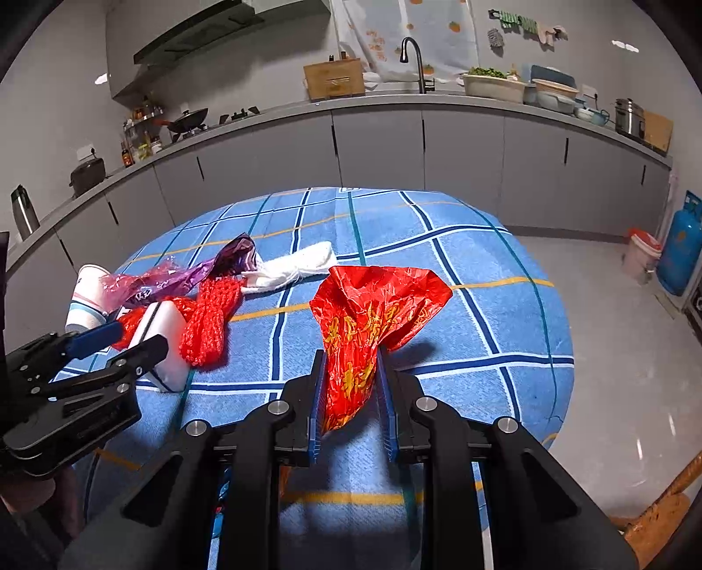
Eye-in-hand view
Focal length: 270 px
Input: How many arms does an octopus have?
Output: An octopus has eight arms.
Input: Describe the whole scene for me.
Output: This is a kitchen with a long curved-looking run of grey cabinets along the back, with cookware and a sink tap on the counter. In front is a table covered by a blue cloth with crossing lines, holding a small pile of crumpled items. Black gripper parts reach in from the bottom and left.
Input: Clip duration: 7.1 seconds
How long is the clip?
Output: 7.1 seconds
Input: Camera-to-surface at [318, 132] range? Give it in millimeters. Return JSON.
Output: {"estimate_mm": 1181}
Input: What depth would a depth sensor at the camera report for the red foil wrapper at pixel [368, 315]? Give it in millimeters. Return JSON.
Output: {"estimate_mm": 119}
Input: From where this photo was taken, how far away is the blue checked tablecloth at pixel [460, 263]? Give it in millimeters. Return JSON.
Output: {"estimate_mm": 247}
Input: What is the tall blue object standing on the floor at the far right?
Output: A blue gas cylinder
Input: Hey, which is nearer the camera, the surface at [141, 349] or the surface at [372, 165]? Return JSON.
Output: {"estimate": "surface at [141, 349]"}
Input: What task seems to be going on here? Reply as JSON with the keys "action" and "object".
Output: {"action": "picking up or holding with a gripper", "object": "shiny red wrapper"}
